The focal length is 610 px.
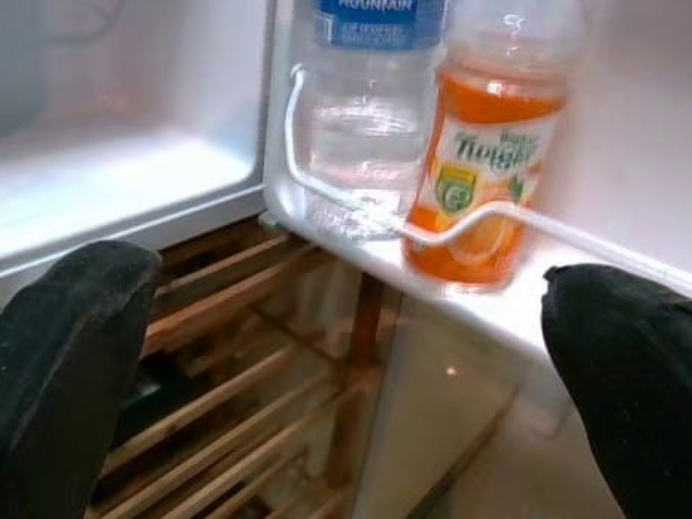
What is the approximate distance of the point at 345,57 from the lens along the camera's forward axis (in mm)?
280

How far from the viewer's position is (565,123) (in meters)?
0.29

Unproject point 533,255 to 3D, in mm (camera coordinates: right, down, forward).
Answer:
(88, -2, 293)

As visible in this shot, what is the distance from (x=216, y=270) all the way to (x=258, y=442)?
29.9 centimetres

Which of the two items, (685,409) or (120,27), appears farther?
(120,27)

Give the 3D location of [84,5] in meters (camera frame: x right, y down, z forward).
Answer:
(-0.213, -0.207, 0.465)

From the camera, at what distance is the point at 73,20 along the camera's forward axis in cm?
46.5

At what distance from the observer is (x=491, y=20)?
236 millimetres

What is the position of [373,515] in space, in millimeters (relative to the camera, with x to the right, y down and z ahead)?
(36, 353, 866)

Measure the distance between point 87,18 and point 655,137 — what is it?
427 mm

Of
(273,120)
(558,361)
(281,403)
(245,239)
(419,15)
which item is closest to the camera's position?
(558,361)

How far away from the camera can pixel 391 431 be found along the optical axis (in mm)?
784

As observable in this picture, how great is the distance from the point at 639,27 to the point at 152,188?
0.972 feet

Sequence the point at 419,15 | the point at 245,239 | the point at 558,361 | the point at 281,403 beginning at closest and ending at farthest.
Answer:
the point at 558,361, the point at 419,15, the point at 245,239, the point at 281,403

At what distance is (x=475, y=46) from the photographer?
24.1cm

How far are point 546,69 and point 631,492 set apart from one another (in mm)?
192

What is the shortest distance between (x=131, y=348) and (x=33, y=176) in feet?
1.19

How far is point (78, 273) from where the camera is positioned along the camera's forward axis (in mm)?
76

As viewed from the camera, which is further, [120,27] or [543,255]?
[120,27]

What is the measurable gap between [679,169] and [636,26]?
0.207 ft

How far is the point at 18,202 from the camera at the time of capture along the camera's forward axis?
0.36 metres

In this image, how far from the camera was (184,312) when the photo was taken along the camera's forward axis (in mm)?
386
